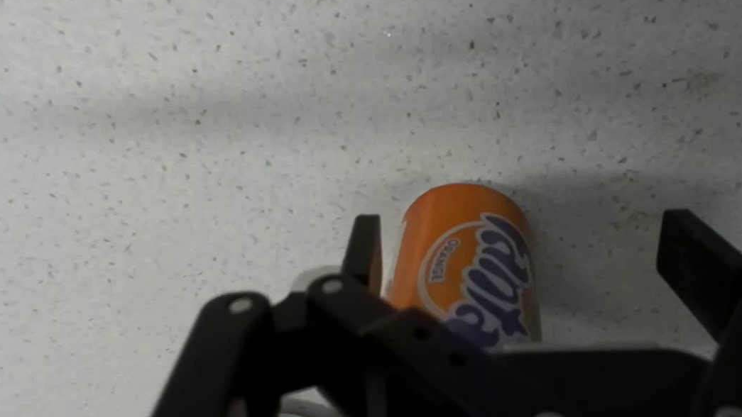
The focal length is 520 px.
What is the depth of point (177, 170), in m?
0.23
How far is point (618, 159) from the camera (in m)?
0.20
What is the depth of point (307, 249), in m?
0.24
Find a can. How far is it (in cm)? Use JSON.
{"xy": [463, 273], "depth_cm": 16.3}
